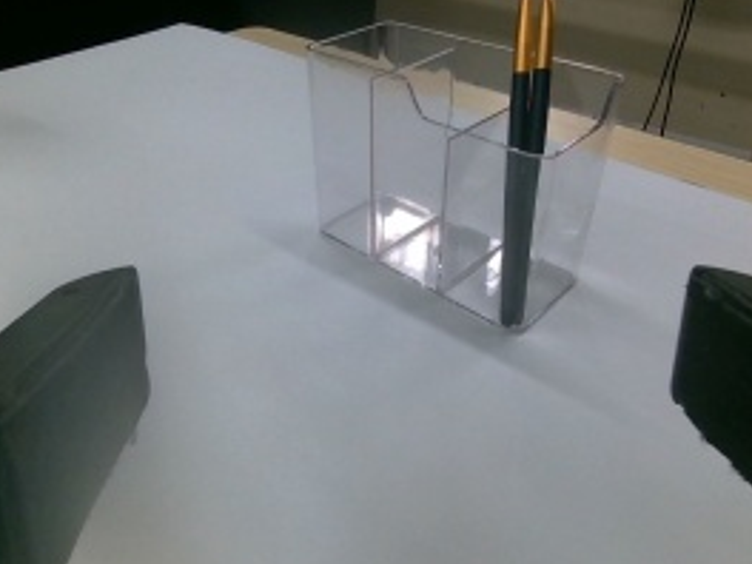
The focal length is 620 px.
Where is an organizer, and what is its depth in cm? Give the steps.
Location: (417, 163)
Opposite edges: (316, 143), (593, 207)
Span in the image = √((593 − 316)² + (207 − 143)²) = 284 px
True span ≈ 13.1 cm
Depth = focal length × true span / span in the image = 620 × 13.1 / 284 = 28.6 cm
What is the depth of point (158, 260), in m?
0.319
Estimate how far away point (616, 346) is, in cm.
26.0
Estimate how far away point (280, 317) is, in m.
0.281
